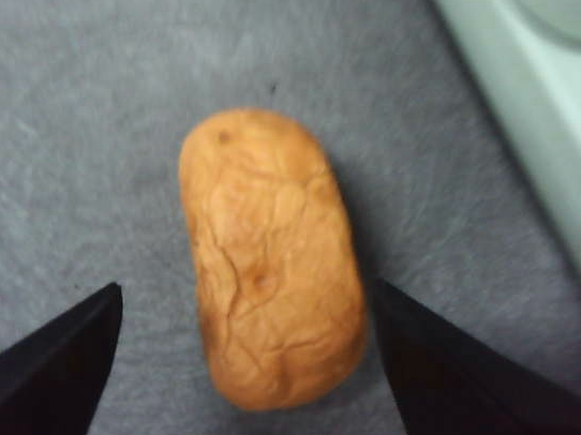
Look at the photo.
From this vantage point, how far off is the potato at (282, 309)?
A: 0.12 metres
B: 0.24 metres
A: 0.12 metres
